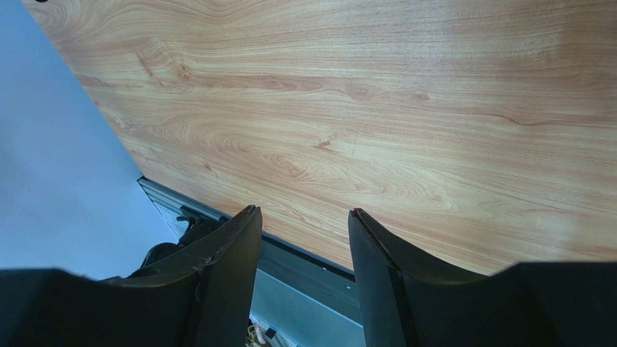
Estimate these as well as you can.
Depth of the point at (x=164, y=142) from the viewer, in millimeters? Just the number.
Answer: 549
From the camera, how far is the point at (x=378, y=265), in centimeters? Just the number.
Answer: 8.3
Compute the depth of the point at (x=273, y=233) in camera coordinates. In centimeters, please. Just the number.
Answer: 50.5
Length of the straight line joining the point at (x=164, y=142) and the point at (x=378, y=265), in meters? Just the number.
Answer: 0.544
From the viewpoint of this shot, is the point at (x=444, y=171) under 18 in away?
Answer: yes
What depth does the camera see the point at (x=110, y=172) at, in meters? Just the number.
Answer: 0.779
